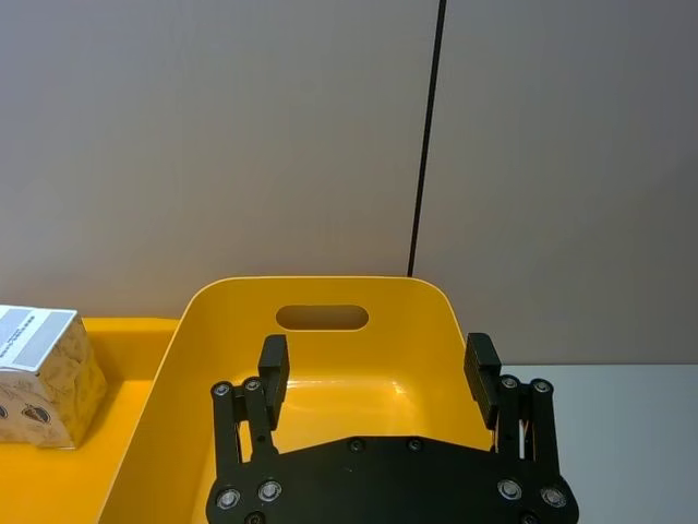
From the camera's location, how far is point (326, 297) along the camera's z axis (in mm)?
362

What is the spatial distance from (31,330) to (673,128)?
477mm

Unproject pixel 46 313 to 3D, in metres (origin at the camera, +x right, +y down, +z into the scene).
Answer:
(-0.235, 0.040, 0.328)

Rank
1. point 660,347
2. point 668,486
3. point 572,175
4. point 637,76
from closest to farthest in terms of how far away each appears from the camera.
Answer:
1. point 637,76
2. point 572,175
3. point 668,486
4. point 660,347

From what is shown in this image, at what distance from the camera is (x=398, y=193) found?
31.8 centimetres

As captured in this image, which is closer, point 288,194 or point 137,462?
point 137,462

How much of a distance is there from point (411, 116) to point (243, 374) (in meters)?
0.276

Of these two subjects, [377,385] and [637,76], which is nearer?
[637,76]

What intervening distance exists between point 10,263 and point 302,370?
264mm

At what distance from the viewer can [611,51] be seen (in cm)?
25.7

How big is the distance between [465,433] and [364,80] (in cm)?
24.3

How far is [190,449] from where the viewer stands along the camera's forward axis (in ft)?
1.046

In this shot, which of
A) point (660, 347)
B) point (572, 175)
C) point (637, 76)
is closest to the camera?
point (637, 76)

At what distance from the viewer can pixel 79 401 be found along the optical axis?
13.52 inches

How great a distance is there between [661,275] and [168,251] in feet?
1.371

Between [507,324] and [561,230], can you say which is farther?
[507,324]

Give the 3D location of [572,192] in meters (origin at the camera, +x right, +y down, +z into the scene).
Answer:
(0.165, -0.052, 0.317)

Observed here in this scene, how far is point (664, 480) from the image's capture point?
0.358 meters

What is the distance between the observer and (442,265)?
0.359 meters

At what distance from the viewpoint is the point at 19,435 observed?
1.105 ft

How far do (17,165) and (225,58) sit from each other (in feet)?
0.567

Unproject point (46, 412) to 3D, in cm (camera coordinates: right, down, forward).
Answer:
(-22.5, 11.1, 31.4)

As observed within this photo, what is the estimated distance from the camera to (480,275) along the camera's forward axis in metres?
0.366
